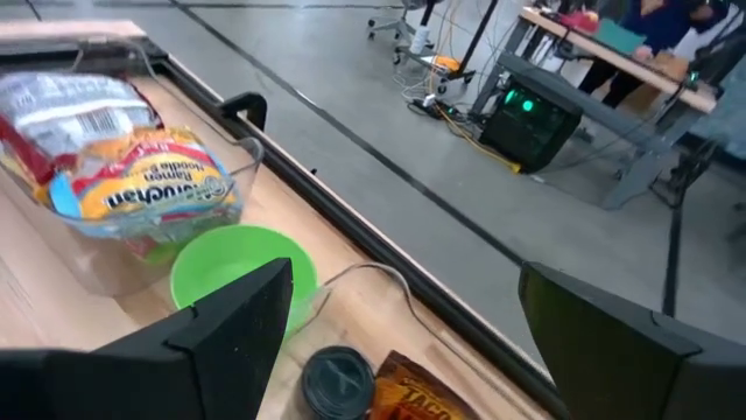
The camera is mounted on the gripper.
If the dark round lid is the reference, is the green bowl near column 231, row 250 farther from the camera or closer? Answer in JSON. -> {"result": "farther"}
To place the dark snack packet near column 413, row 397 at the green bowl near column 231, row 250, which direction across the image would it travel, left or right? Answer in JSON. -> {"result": "left"}
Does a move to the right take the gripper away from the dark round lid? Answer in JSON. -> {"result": true}
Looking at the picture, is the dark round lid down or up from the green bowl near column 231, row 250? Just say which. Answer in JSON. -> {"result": "down"}
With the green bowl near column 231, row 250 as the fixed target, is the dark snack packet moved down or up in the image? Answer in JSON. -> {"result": "up"}
